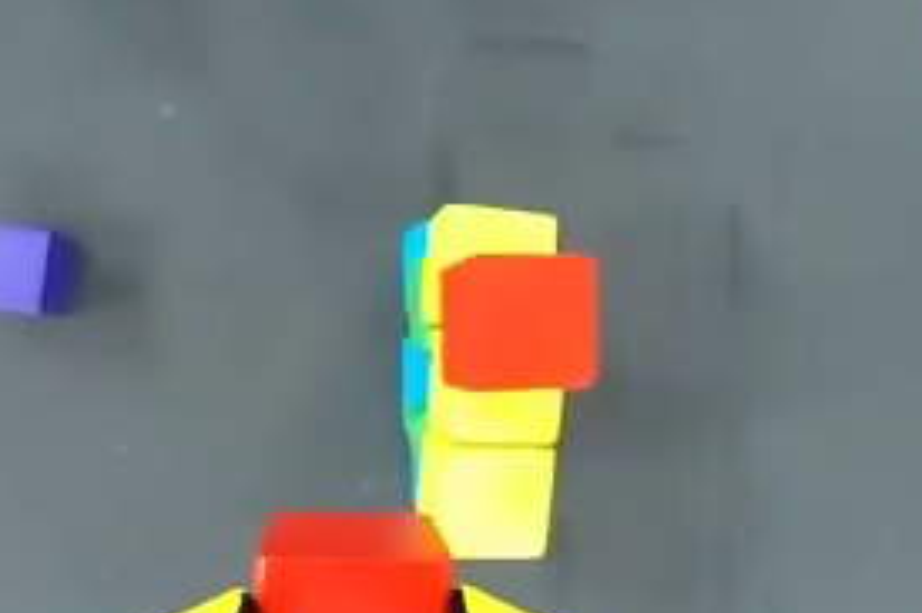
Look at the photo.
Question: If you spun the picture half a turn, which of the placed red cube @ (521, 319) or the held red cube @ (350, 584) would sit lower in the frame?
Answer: the placed red cube

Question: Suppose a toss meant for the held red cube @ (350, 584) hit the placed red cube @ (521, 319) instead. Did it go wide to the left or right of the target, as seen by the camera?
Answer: right

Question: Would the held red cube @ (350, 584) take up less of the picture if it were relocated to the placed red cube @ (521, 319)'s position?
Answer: yes

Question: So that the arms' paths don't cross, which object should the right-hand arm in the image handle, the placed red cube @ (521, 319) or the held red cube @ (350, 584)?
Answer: the placed red cube

